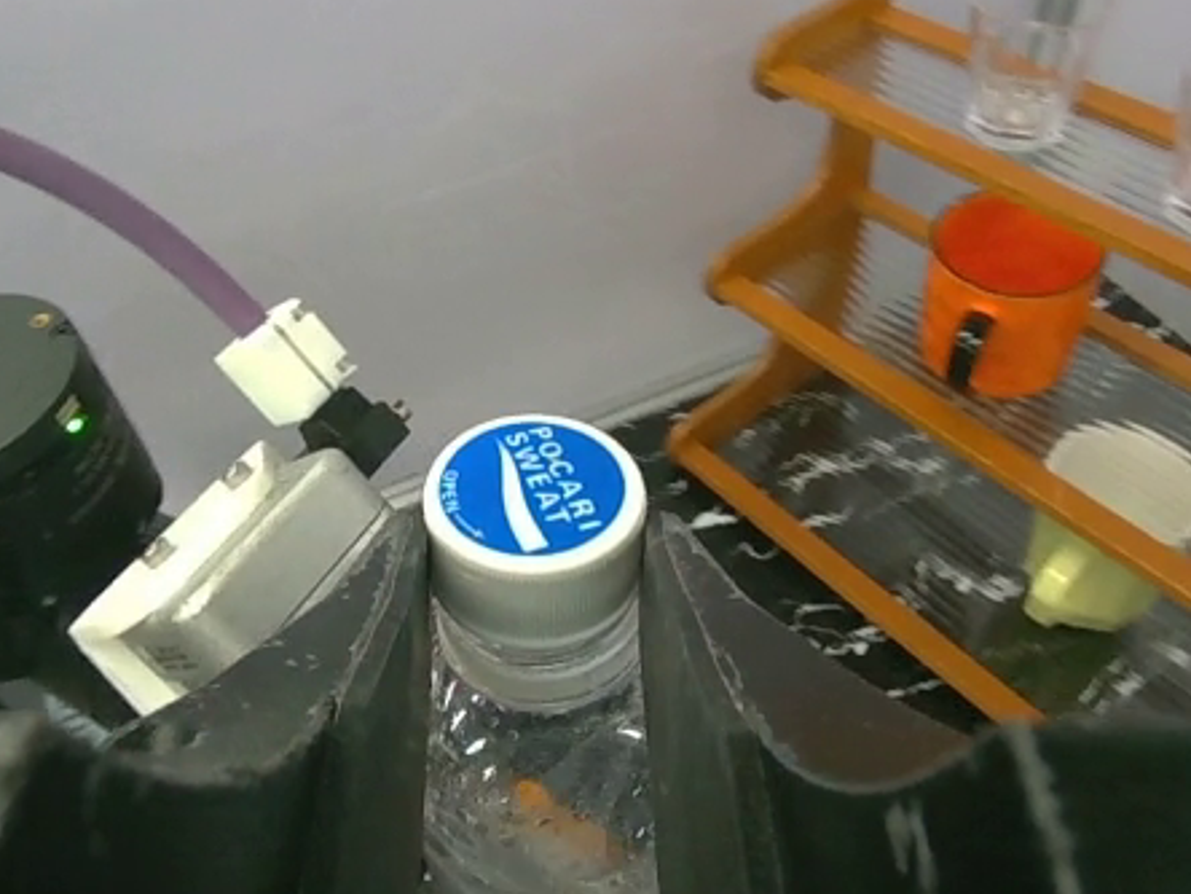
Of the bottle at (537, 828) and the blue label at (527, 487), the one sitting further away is the bottle.
